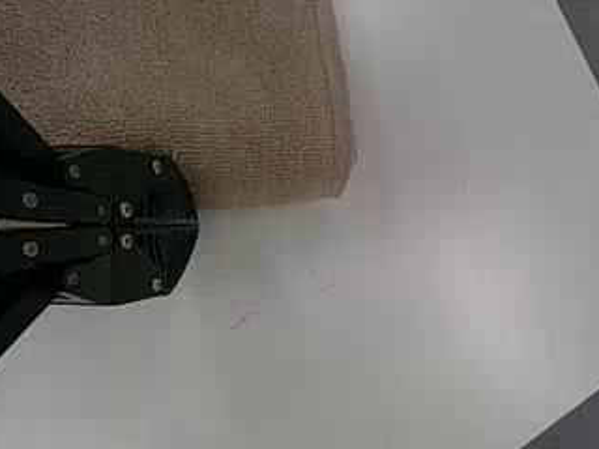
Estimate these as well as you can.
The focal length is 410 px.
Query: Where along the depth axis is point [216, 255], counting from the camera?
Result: 8.6 in
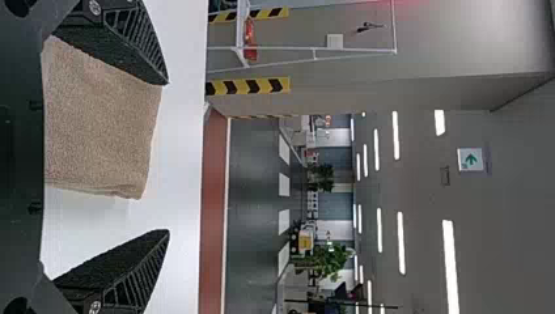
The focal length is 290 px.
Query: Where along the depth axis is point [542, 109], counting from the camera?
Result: 85.0 in
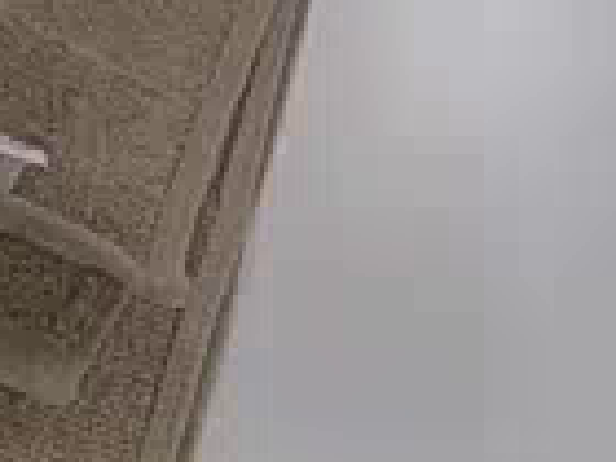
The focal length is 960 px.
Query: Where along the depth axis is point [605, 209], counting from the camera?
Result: 12.6 in
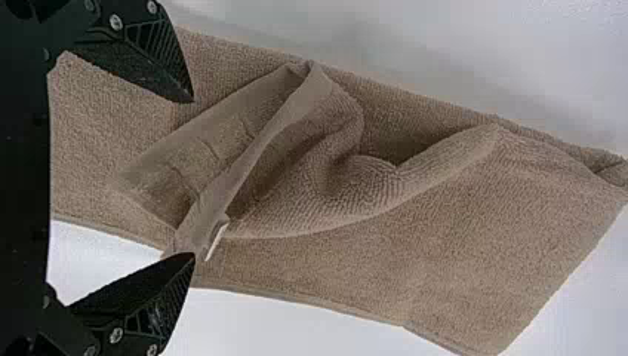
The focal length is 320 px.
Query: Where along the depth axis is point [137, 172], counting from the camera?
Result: 7.7 in
